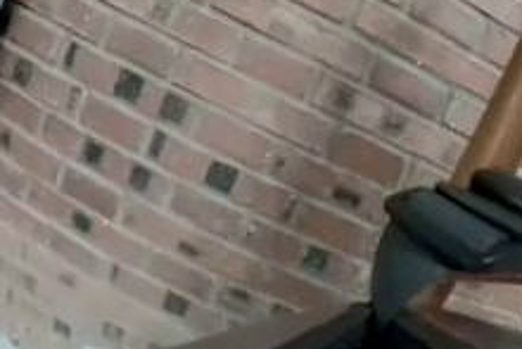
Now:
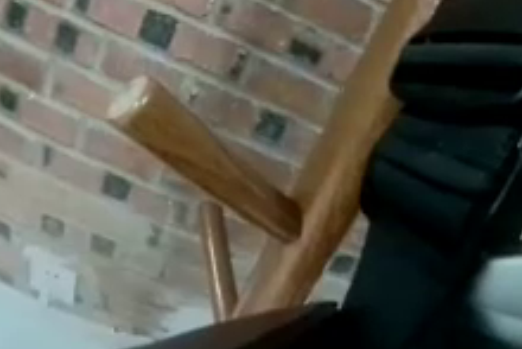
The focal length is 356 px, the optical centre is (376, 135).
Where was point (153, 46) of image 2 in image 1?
[216, 190]
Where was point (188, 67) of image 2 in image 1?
[247, 209]
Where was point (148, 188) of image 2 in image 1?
[204, 307]
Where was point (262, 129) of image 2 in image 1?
[308, 261]
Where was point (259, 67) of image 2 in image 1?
[308, 210]
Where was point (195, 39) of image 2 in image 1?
[254, 186]
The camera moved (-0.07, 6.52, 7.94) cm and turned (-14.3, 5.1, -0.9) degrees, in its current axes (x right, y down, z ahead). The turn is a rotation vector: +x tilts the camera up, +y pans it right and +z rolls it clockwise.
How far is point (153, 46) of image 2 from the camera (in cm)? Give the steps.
Match in image 1: (216, 190)
Lens distortion: too large to triangulate
Depth by eye: about 38.9 cm
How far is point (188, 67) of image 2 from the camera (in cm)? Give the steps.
Match in image 1: (247, 209)
Lens distortion: too large to triangulate
Depth by eye: about 40.8 cm
